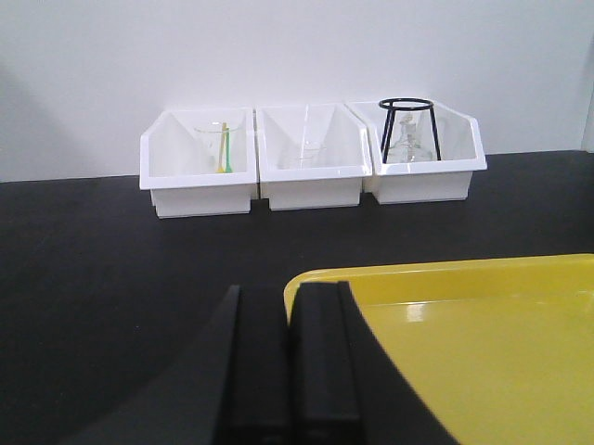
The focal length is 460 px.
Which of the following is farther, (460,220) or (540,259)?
(460,220)

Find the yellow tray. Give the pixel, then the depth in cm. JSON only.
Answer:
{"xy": [483, 273], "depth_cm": 43.4}

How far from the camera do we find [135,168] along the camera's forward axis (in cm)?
83.0

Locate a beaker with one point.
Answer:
(218, 149)

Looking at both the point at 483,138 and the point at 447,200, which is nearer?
the point at 447,200

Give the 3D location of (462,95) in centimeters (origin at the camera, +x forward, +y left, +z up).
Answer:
(83.5, -31.6, 19.6)

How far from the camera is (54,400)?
0.345m

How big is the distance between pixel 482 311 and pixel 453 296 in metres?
0.028

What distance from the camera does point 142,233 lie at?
605 millimetres

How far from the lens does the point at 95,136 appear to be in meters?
0.803

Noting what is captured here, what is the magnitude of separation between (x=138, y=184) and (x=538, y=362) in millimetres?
635

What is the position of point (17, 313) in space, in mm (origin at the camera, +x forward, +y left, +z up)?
(447, 263, -107)

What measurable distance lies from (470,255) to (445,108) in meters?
0.301

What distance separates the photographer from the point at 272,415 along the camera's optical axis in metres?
0.073

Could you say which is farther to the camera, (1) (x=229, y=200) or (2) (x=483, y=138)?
(2) (x=483, y=138)

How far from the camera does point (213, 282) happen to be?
0.489 metres

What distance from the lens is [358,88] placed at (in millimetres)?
813

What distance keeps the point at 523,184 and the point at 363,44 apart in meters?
0.347

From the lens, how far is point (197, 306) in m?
0.449
